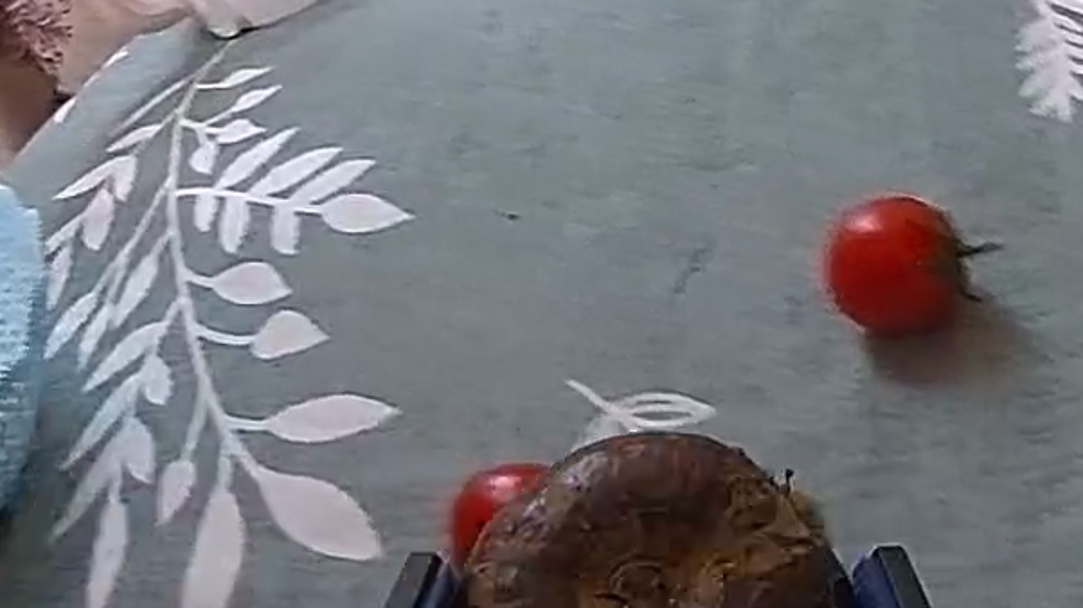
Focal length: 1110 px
<question>How wide is the small red fruit at pixel [891, 250] where the fingers would close on it?
1) 56 millimetres
2) 29 millimetres</question>
<answer>2</answer>
<question>the depth at the dark brown fruit at pixel [650, 607]?
1) 107 millimetres
2) 232 millimetres</question>
<answer>1</answer>
<question>please estimate depth for the small red fruit at pixel [891, 250]
1) 370 millimetres
2) 650 millimetres
3) 211 millimetres</question>
<answer>3</answer>
